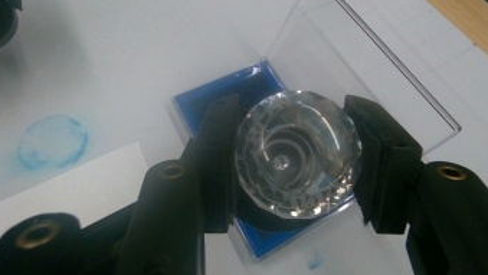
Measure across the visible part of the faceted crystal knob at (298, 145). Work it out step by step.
True span: about 3.4 cm
Opposite edges: (298, 91), (298, 218)
Span in the image = 218 - 91 = 127 px
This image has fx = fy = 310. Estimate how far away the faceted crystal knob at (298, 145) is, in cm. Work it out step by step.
Distance = focal length * true span / span in the image = 310 * 3.4 / 127 = 8.3 cm
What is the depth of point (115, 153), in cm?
23.5
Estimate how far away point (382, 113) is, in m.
0.09
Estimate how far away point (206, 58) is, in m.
0.28
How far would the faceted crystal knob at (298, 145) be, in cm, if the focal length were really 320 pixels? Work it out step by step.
Distance = focal length * true span / span in the image = 320 * 3.4 / 127 = 8.6 cm
